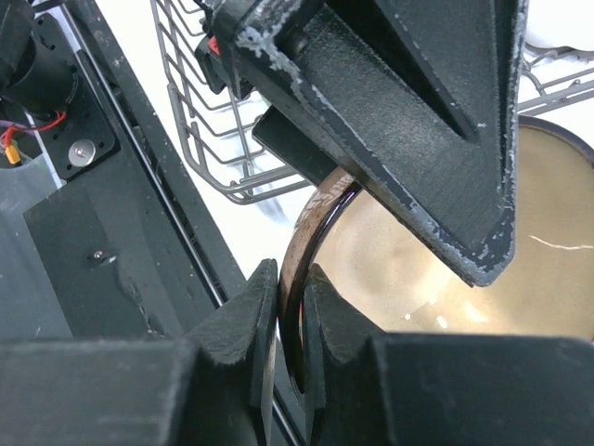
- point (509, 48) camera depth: 8.7 centimetres
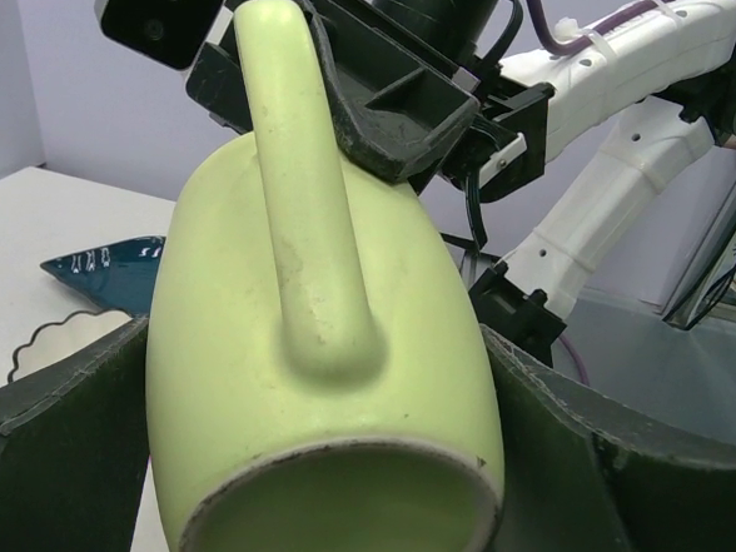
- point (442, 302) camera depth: 10.4 centimetres
